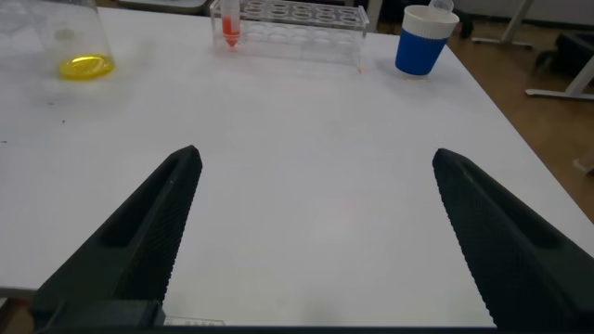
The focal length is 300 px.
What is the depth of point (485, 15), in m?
3.14
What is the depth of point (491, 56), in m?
2.46
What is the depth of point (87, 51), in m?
0.39
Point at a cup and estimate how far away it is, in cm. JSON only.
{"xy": [428, 28], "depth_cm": 42.0}
